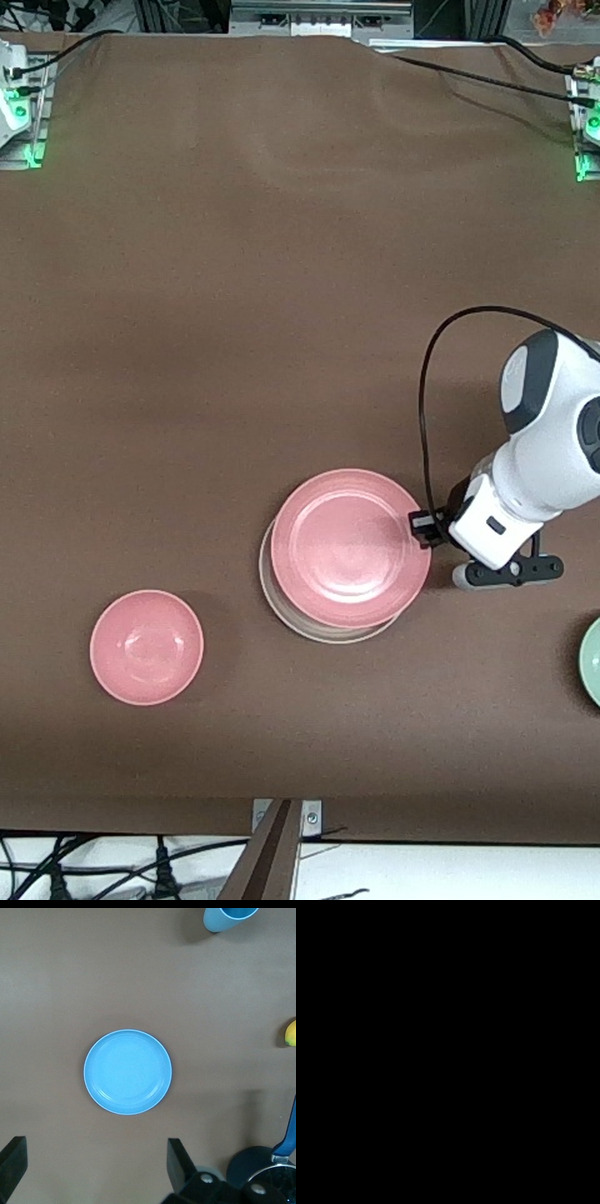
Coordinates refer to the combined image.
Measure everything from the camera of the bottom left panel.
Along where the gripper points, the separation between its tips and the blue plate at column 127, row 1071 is 39 cm.
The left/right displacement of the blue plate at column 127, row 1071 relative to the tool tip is 4 cm to the right.
